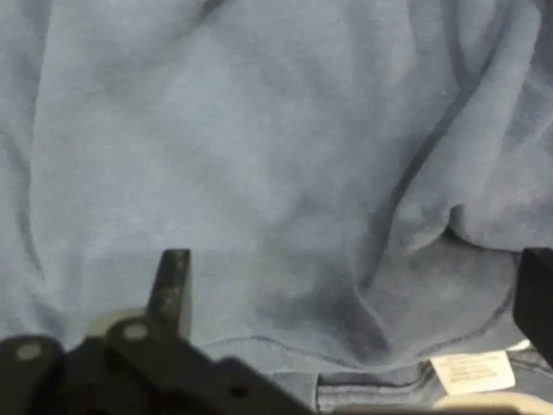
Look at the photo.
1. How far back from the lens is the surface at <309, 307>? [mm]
about 259 mm
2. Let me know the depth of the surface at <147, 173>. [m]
about 0.238 m
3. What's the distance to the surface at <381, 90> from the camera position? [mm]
about 221 mm
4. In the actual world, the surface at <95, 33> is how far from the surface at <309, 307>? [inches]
about 5.4 in
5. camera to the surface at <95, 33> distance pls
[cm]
about 21.6 cm
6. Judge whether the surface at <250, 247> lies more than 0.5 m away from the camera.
no
